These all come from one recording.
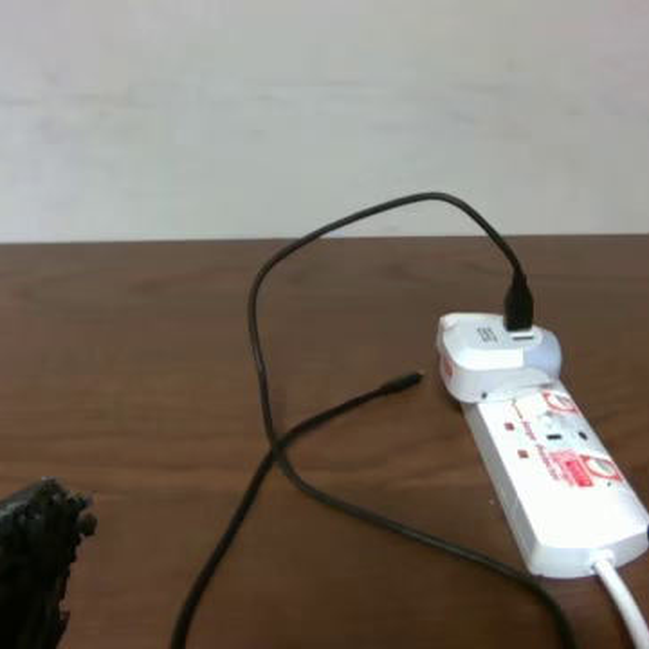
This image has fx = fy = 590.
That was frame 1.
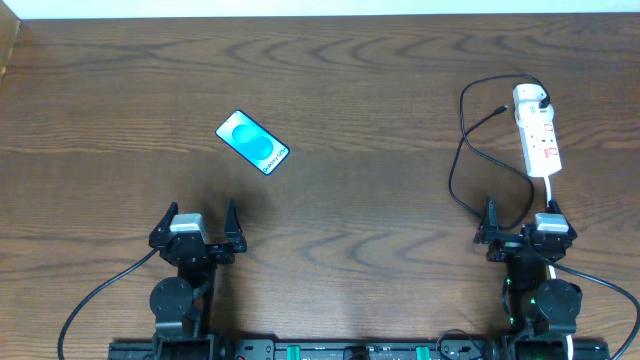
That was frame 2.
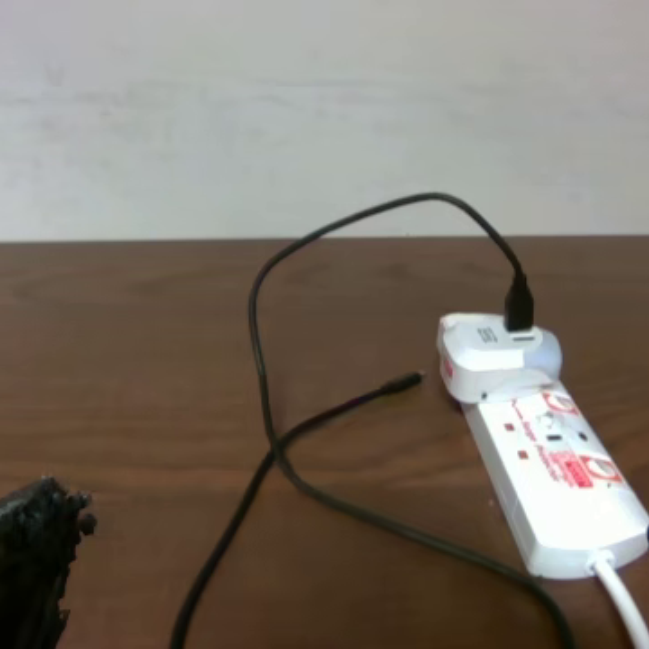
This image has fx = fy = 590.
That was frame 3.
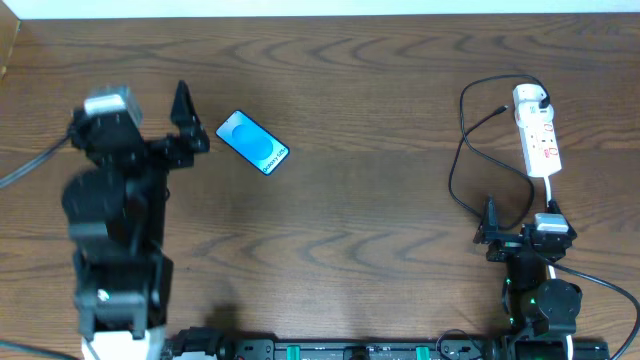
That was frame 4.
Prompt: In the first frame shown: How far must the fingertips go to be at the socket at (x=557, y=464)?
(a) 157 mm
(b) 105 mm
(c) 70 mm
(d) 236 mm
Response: (d) 236 mm

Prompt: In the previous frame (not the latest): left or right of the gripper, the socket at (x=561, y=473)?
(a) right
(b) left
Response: (a) right

